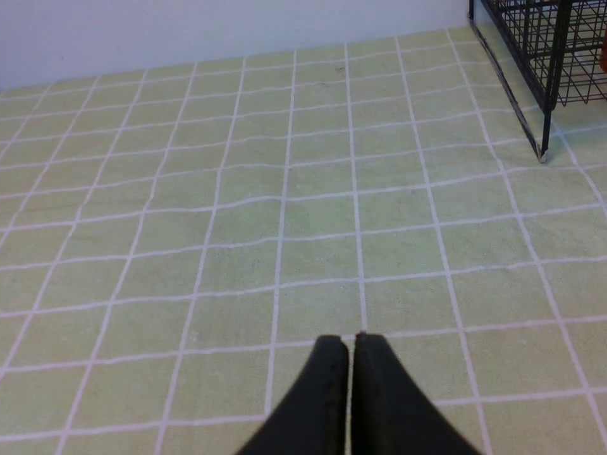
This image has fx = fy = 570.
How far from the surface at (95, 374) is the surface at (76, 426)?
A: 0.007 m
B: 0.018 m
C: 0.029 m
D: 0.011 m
C
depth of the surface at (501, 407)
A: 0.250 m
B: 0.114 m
A
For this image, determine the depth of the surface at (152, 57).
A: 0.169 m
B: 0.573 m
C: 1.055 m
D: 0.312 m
B
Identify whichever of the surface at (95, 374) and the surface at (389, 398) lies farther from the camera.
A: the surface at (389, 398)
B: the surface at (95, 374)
B
